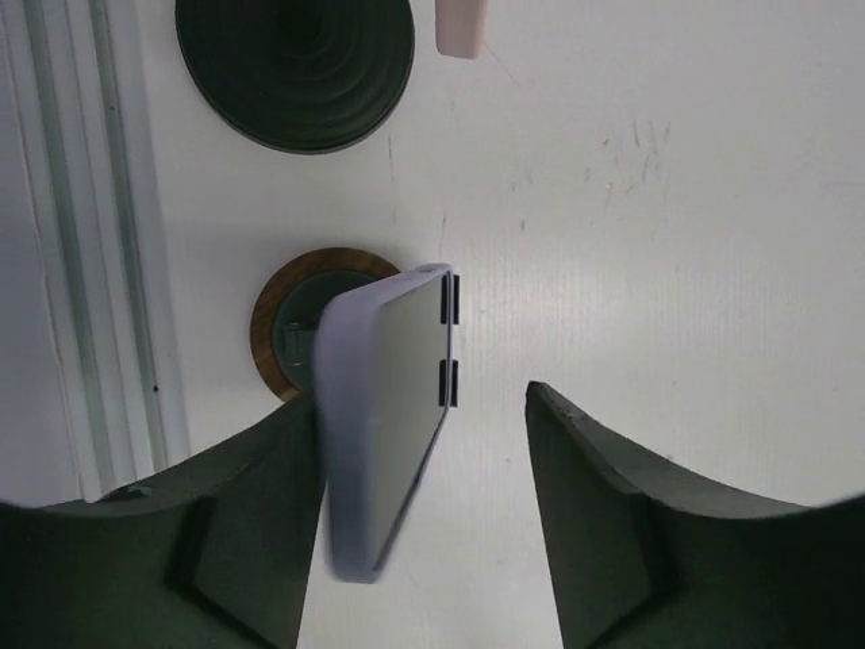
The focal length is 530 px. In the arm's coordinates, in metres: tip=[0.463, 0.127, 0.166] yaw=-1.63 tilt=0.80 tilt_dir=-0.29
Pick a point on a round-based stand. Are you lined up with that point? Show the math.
Round-based stand: pixel (304, 75)
Spot straight below the gripper: (373, 334)
Offset right in the picture ≈ -0.034 m
Offset up in the picture ≈ 0.130 m
Picture right, in the arm's axes = (cos(yaw), sin(yaw)) = (cos(-1.63), sin(-1.63)) = (-0.059, -0.998)
Picture up, in the arm's axes = (-sin(yaw), cos(yaw)) = (0.998, -0.059)
Move = offset right × picture right + offset up × picture up = -0.034 × (-0.059, -0.998) + 0.130 × (0.998, -0.059) = (0.132, 0.026) m
Goal = tip + move = (0.463, 0.127) + (0.132, 0.026) = (0.595, 0.153) m
Length of the move = √(0.132² + 0.026²) = 0.135 m
Lined up (within 0.02 m)? 0.135 ≥ 0.02, so no
